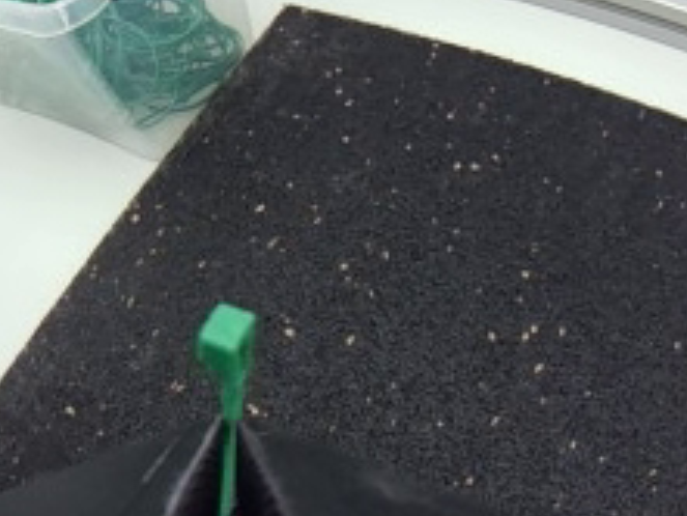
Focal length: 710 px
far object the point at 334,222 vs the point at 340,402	point at 334,222
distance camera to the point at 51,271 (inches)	18.7
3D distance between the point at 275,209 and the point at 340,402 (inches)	5.5
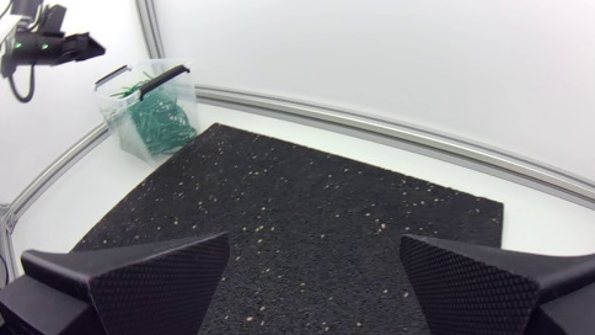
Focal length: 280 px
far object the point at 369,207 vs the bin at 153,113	bin at 153,113
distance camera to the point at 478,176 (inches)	16.6
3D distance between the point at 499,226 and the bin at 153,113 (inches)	24.5
